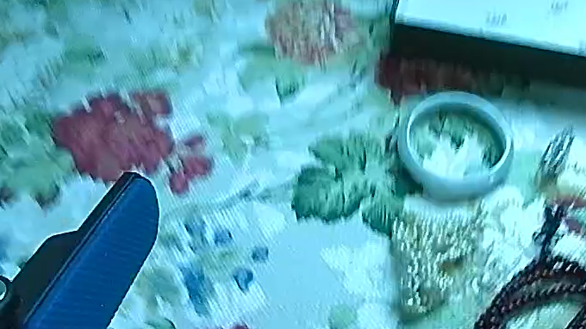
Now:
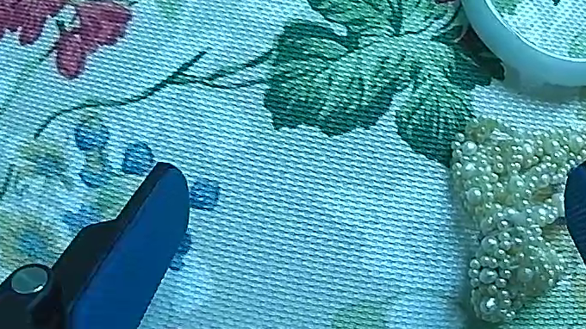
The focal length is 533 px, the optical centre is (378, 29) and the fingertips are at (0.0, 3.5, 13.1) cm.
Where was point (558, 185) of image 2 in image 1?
[452, 243]
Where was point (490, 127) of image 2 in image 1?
[413, 216]
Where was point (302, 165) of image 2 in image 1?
[312, 238]
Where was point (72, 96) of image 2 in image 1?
[181, 203]
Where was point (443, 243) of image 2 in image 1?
[387, 276]
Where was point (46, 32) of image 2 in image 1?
[160, 169]
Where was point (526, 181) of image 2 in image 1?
[431, 243]
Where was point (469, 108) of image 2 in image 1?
[401, 207]
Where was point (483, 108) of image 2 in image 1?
[410, 207]
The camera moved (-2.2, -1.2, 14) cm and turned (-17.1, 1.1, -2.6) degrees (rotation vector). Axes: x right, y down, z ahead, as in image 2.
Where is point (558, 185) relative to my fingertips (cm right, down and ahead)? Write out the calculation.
Match in image 1: (452, 243)
Lens distortion: large, but it has little effect on this depth
Without the rotation = (452, 243) rotated by (17.1, -1.1, 2.6) degrees = (431, 76)
Shift in x = 431 − 558 = -127 px
Pixels from centre = 431 − 378 = 53 px
Depth = (focal length × move right − pixels from centre × move ahead) / shift = (533 × (-2.2) − 53 × 14) / (-127) = (-1172.6 − 742) / (-127) = -1914.6 / (-127) = 15.1 cm
Right of the camera ≈ 5.5 cm
Down from the camera ≈ 4.7 cm
Offset = (right, down, depth) − fingertips = (5.5, 4.7, 15.1) − (0.0, 3.5, 13.1) = (5.5, 1.2, 2.0) cm
Between the fingers? no
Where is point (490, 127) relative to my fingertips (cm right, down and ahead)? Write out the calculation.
Match in image 1: (413, 216)
Lens distortion: small
Without the rotation = (413, 216) rotated by (17.1, -1.1, 2.6) degrees = (396, 51)
Shift in x = 396 − 490 = -94 px
Pixels from centre = 396 − 378 = 18 px
Depth = (focal length × move right − pixels from centre × move ahead) / shift = (533 × (-2.2) − 18 × 14) / (-94) = (-1172.6 − 252) / (-94) = -1424.6 / (-94) = 15.2 cm
Right of the camera = (x − centre x) × depth / focal length = (490 − 378) × 15.2 / 533 = 3.2 cm
Down from the camera = (y − centre y) × depth / focal length = (127 − 29) × 15.2 / 533 = 2.8 cm
Offset = (right, down, depth) − fingertips = (3.2, 2.8, 15.2) − (0.0, 3.5, 13.1) = (3.2, -0.7, 2.1) cm
Between the fingers? no
